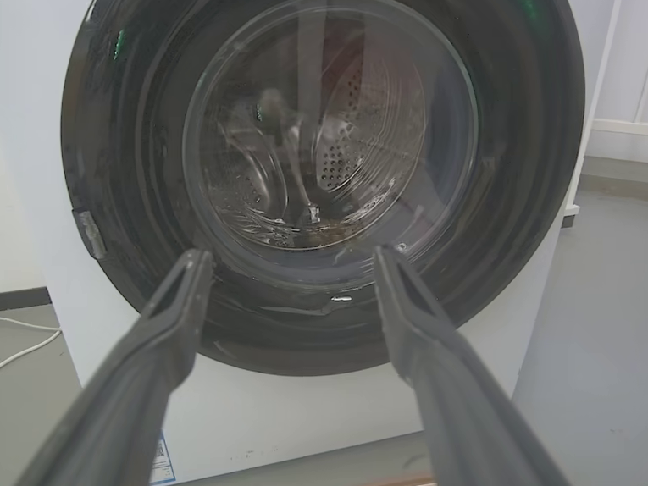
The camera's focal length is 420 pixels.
If I'm looking through this camera, how far away is the spot at 8,330? No need to be exact.
992 millimeters
depth of the spot at 529,394
No need to be exact.
779 millimeters
At what distance from the camera does the spot at 27,404 appear? No need to be exact.
785 millimeters
Guess how far the spot at 173,454 is from the lens. No need to be exact.
574 millimeters
Need depth of the spot at 636,17 from the camera. No need to be exact.
1429 millimeters
